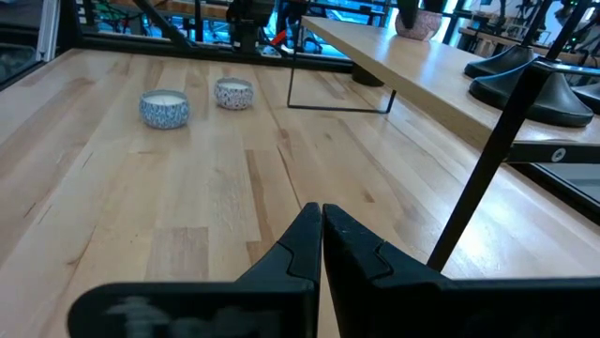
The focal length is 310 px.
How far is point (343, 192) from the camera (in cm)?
33.9
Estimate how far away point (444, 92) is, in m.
0.194
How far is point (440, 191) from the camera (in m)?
0.371
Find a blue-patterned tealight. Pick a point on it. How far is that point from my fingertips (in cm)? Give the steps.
Where the fingertips would meet: at (328, 220), depth ≈ 10.9 cm
Blue-patterned tealight: at (163, 103), depth ≈ 38.0 cm
Forward = object depth - fingertip depth = 38.0 - 10.9 = 27.1 cm
Right of the fingertips ≈ -17.8 cm
Down from the fingertips ≈ -9.9 cm
Distance = sqrt(forward^2 + right^2 + down^2) = sqrt(27.1^2 + (-17.8)^2 + (-9.9)^2) = 33.9 cm
